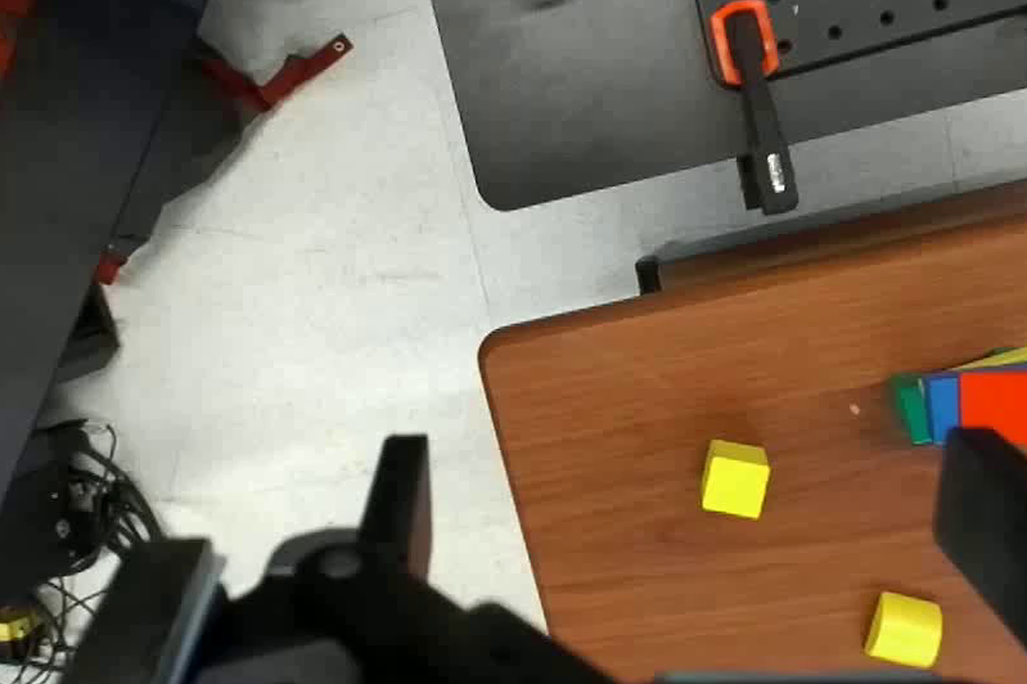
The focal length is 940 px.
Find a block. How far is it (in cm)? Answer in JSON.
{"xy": [739, 468], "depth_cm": 49.1}
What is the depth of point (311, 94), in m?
1.359
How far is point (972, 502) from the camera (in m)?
0.150
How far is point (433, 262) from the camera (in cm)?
139.1
